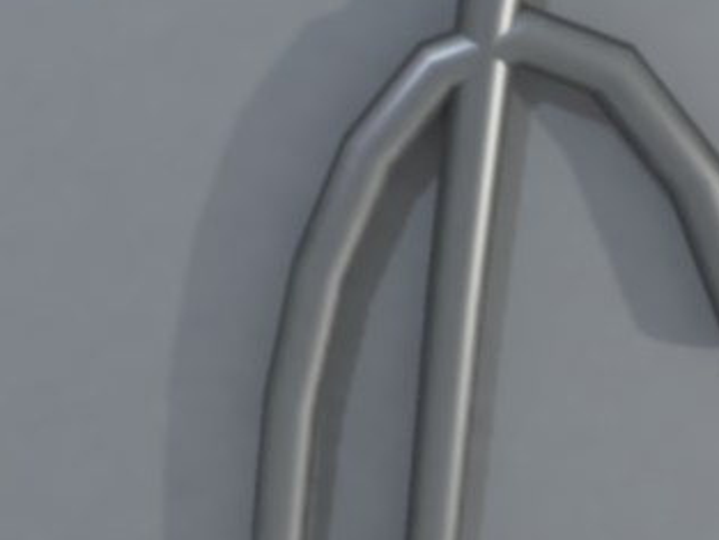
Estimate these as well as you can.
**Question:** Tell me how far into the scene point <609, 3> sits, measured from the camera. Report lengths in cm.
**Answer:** 13.5 cm.

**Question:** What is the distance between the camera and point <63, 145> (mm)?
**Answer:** 137 mm.

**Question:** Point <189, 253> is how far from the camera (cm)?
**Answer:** 14.1 cm.

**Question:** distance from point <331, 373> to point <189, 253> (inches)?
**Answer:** 0.8 in.

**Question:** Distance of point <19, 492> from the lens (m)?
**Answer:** 0.149 m.

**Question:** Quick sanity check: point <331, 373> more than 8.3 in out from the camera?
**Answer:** No.

